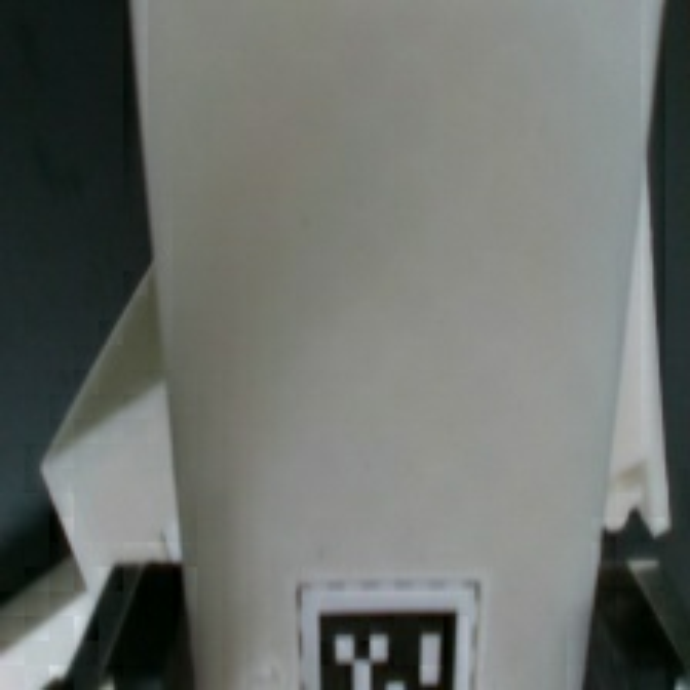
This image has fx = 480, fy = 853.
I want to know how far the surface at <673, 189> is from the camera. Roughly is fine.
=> I'd estimate 0.23 metres.
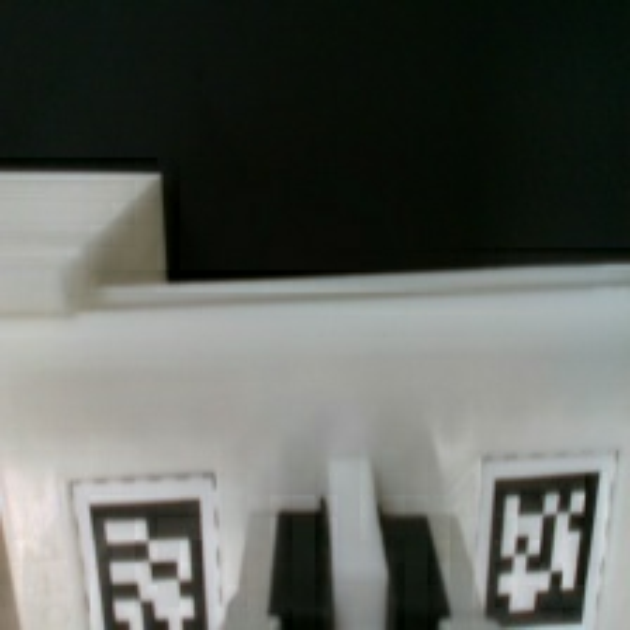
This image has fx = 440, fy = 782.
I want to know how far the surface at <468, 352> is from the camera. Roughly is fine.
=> I'd estimate 0.10 metres.
